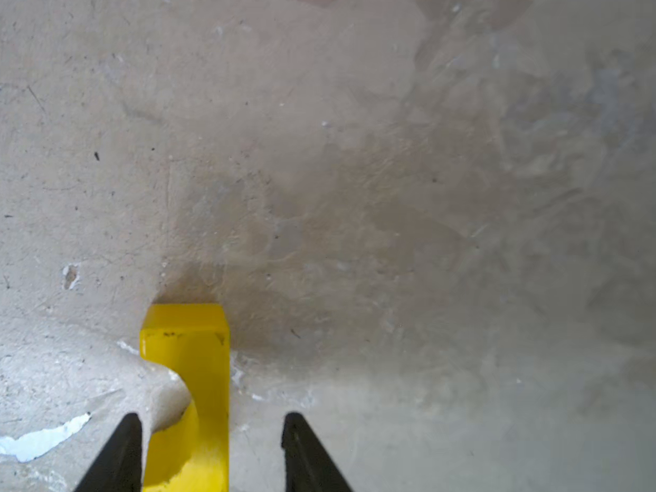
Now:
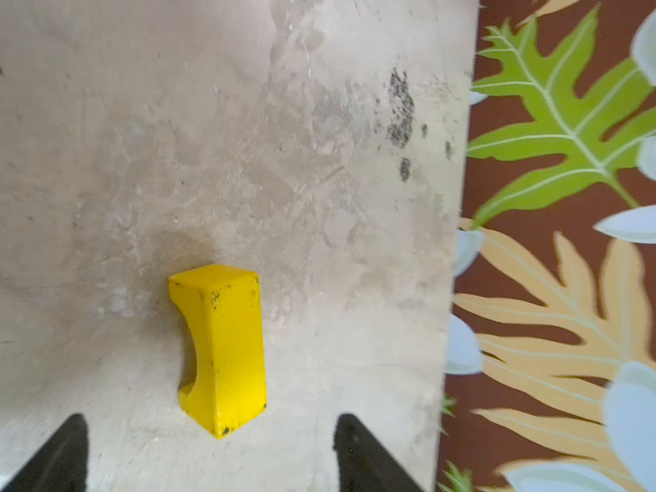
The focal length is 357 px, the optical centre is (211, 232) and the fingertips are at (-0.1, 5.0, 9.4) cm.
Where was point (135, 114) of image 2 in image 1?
[220, 171]
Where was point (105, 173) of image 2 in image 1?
[188, 234]
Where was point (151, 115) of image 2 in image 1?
[238, 170]
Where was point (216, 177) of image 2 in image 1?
[324, 227]
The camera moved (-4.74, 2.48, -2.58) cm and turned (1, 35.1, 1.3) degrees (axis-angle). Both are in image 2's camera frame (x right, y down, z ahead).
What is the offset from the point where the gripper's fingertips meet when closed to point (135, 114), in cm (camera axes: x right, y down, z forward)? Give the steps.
Match in image 1: (220, 171)
Lens distortion: small
Without the rotation = (220, 171) rotated by (-1, -35.1, -1.3) degrees = (-28, 169)
Parallax in x = -28 − 135 = -163 px
Pixels from centre = -28 − 211 = -239 px
Depth = (focal length × move right − pixels from centre × move ahead) ÷ parallax = (357 × (-4.74) − (-239) × (-2.58)) ÷ (-163) = (-1692.18 − 616.62) ÷ (-163) = -2308.8 ÷ (-163) = 14.2 cm
Right of the camera ≈ -3.0 cm
Down from the camera ≈ -4.4 cm
Offset = (right, down, depth) − fingertips = (-3.0, -4.4, 14.2) − (-0.1, 5.0, 9.4) = (-2.9, -9.4, 4.8) cm
Between the fingers? no
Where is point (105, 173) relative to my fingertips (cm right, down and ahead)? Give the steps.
Match in image 1: (188, 234)
Lens distortion: small
Without the rotation = (188, 234) rotated by (-1, -35.1, -1.3) degrees = (-76, 246)
Parallax in x = -76 − 105 = -181 px
Pixels from centre = -76 − 211 = -287 px
Depth = (focal length × move right − pixels from centre × move ahead) ÷ parallax = (357 × (-4.74) − (-287) × (-2.58)) ÷ (-181) = (-1692.18 − 740.46) ÷ (-181) = -2432.64 ÷ (-181) = 13.4 cm
Right of the camera ≈ -4.0 cm
Down from the camera ≈ -2.0 cm
Offset = (right, down, depth) − fingertips = (-4.0, -2.0, 13.4) − (-0.1, 5.0, 9.4) = (-3.9, -7.0, 4.0) cm
Between the fingers? no
